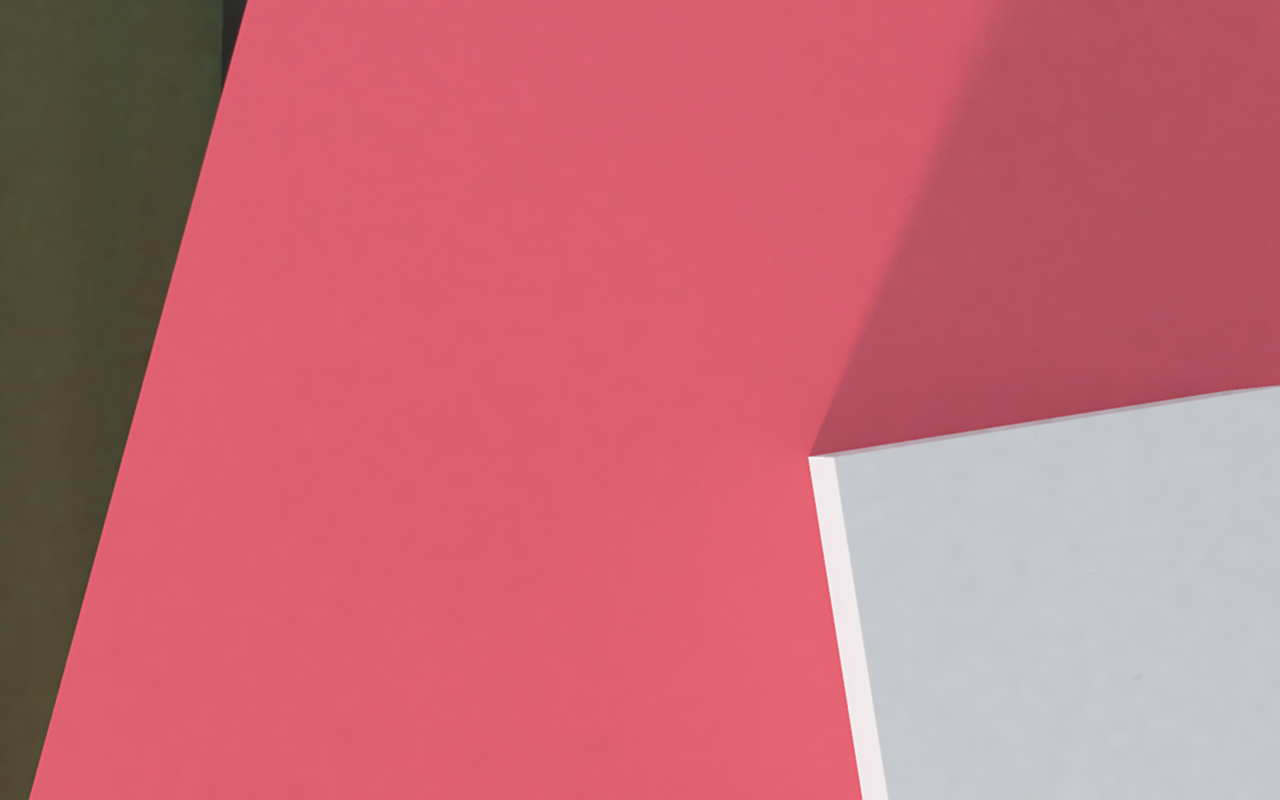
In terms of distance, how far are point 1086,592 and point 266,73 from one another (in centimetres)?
11.2

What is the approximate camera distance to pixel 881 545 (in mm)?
313

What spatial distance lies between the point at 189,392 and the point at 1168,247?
0.362 ft

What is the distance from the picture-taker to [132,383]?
73.6 centimetres

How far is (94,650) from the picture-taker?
0.360 metres

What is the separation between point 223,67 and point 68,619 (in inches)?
10.20

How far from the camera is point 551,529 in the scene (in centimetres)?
36.0

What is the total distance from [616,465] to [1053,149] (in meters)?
0.060

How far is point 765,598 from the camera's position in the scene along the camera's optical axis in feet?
1.180

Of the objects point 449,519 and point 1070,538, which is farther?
point 449,519

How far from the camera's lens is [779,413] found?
36.0 cm

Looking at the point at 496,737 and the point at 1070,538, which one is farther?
the point at 496,737

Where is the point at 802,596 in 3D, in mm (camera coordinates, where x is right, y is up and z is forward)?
(18, -22, 360)

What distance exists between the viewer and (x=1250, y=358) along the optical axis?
0.360 metres

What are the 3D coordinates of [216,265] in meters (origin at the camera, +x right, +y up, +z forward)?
(-0.047, 0.015, 0.360)

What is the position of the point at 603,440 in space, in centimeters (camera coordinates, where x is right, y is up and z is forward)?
(-0.4, -0.5, 36.0)

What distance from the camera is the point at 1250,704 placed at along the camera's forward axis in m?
0.313

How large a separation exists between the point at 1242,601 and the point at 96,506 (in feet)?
1.363

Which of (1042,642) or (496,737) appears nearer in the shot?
(1042,642)

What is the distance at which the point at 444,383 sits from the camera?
0.360m

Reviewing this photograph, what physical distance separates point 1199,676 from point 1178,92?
7.8 centimetres
